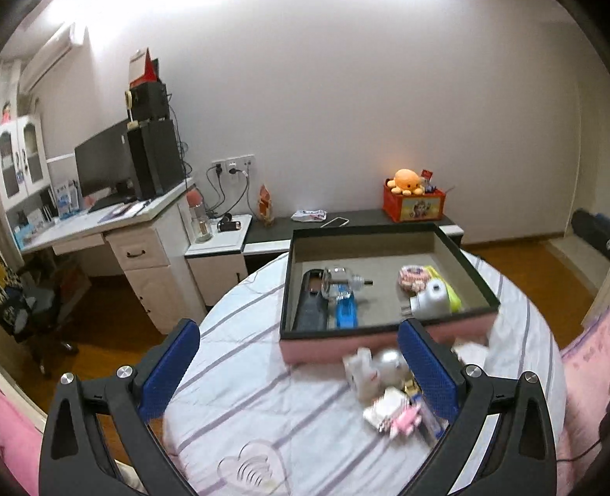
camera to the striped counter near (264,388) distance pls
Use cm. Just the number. 22.6
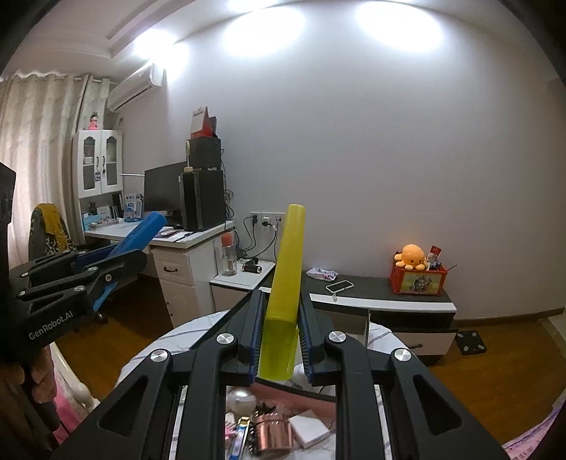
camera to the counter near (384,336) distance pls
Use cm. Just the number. 38.8
